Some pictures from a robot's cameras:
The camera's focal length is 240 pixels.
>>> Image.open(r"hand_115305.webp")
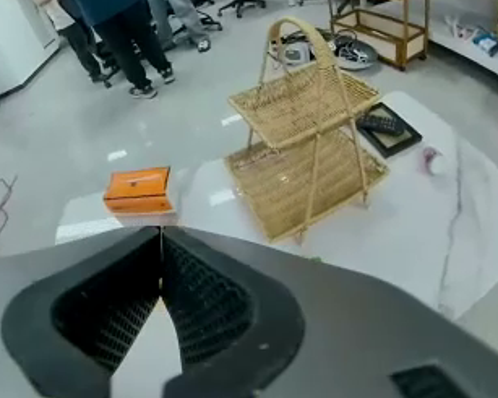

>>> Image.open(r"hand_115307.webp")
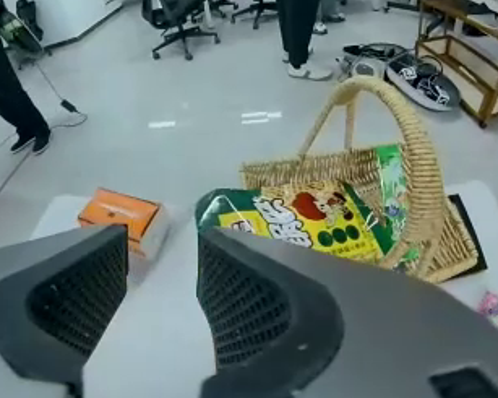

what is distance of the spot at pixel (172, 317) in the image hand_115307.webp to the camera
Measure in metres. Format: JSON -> {"result_m": 0.39}
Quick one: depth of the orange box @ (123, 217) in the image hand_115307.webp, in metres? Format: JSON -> {"result_m": 0.41}
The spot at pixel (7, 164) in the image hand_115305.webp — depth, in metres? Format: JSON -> {"result_m": 1.40}
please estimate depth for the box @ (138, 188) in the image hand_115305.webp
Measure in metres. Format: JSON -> {"result_m": 0.49}
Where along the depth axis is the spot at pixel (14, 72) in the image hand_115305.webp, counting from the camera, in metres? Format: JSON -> {"result_m": 2.35}
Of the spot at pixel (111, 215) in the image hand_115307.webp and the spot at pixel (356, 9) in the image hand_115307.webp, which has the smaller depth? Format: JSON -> {"result": "spot at pixel (111, 215) in the image hand_115307.webp"}
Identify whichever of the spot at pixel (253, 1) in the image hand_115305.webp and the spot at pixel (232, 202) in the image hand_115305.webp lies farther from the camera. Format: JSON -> {"result": "spot at pixel (253, 1) in the image hand_115305.webp"}
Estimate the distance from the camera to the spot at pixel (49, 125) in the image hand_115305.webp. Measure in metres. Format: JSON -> {"result_m": 1.68}
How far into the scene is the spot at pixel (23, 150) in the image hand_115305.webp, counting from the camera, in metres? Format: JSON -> {"result_m": 1.49}
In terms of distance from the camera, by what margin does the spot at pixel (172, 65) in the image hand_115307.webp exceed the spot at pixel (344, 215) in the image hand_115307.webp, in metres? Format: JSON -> {"result_m": 1.52}
